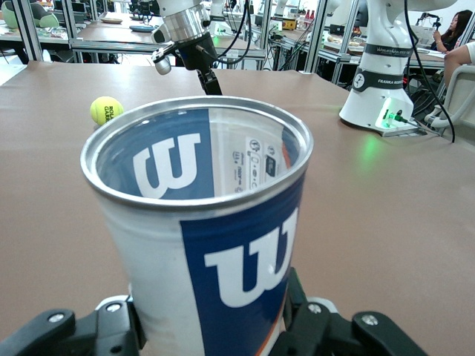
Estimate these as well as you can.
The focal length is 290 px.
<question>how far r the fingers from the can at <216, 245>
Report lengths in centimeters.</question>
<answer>Looks like 8.8 centimeters.</answer>
